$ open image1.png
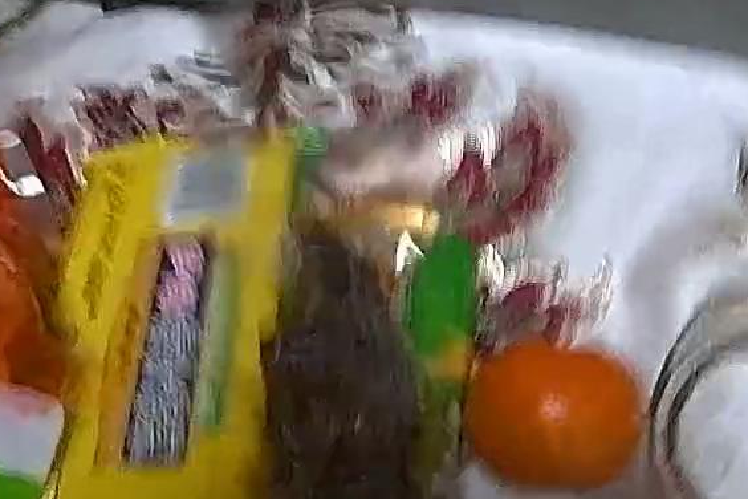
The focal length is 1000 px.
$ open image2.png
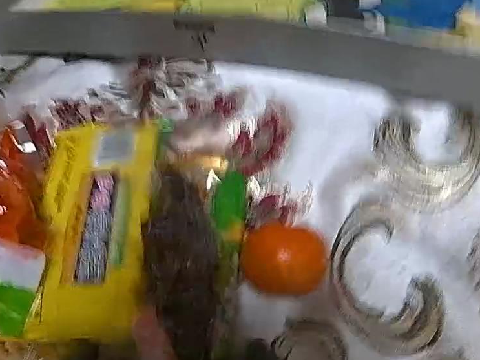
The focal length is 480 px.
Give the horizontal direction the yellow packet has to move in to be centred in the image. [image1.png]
Right
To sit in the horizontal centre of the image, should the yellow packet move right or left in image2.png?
Right
